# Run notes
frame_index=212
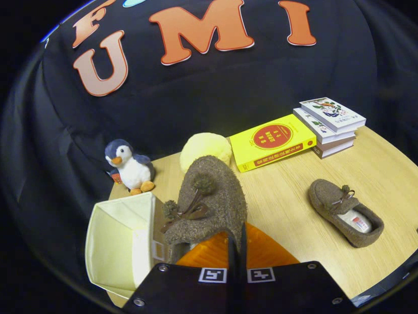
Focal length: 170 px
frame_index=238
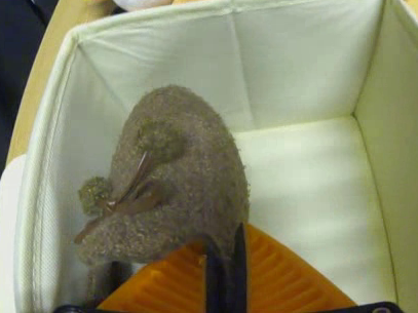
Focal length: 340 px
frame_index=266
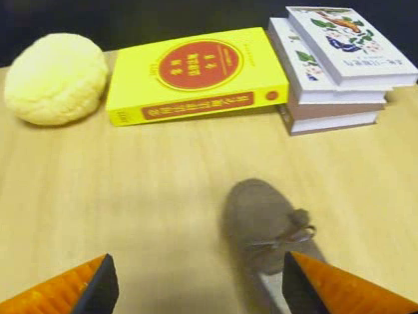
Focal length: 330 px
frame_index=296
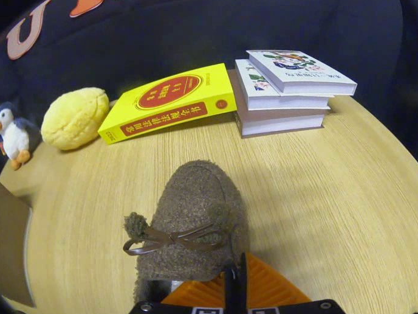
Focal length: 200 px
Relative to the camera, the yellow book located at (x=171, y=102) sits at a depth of 13.0 inches.
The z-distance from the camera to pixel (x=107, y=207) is 10.0 inches.
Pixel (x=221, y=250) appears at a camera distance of 4.7 inches.
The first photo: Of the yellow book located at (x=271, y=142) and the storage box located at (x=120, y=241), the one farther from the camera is the yellow book.
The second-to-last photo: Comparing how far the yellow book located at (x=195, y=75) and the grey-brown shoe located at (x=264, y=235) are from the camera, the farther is the yellow book.
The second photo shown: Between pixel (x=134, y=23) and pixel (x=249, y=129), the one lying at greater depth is pixel (x=249, y=129).
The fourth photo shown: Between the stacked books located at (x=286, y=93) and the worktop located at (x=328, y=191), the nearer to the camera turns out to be the worktop.
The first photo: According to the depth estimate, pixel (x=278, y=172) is 17.8 inches from the camera.
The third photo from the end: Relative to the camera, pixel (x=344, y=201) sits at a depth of 9.8 inches.
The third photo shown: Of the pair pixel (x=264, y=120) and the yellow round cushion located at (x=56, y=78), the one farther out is pixel (x=264, y=120).
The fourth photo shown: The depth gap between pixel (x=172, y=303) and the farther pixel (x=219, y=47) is 16.4 inches.
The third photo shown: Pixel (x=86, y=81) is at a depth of 16.8 inches.
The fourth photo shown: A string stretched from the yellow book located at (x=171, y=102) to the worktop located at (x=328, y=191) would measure 11.5 inches.
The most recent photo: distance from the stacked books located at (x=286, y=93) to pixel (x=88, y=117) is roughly 14.5 inches
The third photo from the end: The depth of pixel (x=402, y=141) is 7.2 inches.
